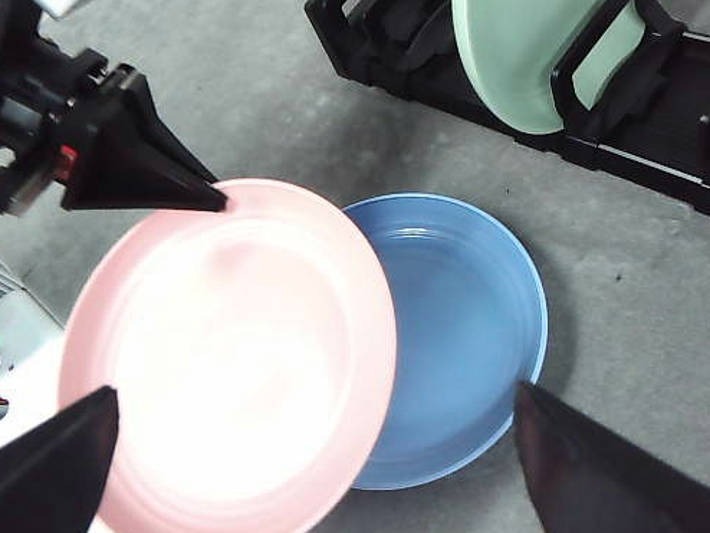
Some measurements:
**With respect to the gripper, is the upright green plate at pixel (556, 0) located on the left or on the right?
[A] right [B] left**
A

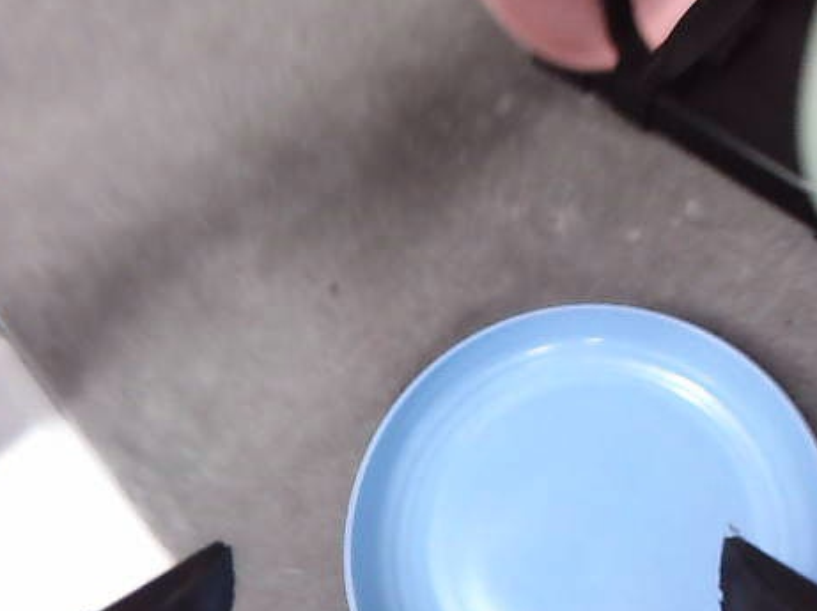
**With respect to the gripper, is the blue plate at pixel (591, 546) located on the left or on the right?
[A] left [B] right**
B

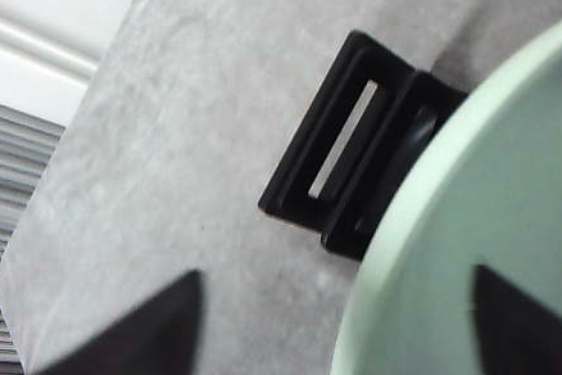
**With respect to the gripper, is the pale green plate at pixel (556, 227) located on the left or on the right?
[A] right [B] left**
A

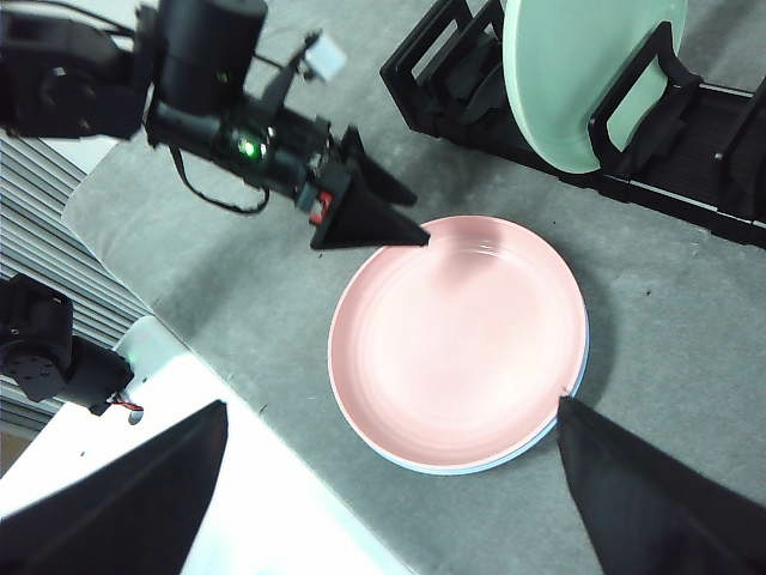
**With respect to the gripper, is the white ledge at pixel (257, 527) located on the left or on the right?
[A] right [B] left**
B

